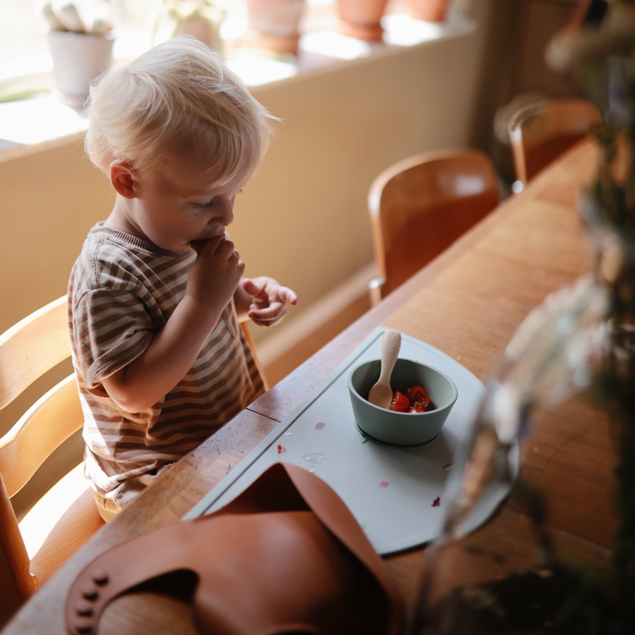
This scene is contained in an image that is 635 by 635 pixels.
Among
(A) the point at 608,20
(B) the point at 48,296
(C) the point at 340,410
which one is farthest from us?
(B) the point at 48,296

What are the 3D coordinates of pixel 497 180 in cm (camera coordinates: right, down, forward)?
(90, -68, 297)

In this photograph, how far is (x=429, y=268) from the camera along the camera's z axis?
3.46ft

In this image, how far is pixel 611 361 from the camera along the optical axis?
365 mm

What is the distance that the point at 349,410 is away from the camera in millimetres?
695

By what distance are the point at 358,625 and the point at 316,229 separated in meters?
1.60

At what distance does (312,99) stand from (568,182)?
0.72m

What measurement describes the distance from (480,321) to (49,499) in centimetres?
72

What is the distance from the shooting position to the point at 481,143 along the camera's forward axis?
3.00 metres

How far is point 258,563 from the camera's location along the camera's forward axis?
1.51ft

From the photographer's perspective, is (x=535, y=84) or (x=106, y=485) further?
(x=535, y=84)

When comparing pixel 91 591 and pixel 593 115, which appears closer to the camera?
pixel 91 591

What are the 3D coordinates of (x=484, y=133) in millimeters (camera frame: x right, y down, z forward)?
(842, -926, 2998)

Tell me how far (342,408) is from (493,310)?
362 mm

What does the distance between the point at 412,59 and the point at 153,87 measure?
5.26 feet

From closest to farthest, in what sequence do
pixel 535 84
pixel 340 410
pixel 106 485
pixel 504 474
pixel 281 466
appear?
pixel 504 474 < pixel 281 466 < pixel 340 410 < pixel 106 485 < pixel 535 84

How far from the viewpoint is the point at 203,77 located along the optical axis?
727mm

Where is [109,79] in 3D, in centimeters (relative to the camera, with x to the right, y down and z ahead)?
(-27, -31, 78)

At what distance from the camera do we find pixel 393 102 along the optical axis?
208cm

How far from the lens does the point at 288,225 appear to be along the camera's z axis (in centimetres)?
179

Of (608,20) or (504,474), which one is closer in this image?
(608,20)

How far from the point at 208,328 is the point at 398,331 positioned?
272 mm

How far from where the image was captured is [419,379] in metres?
0.69
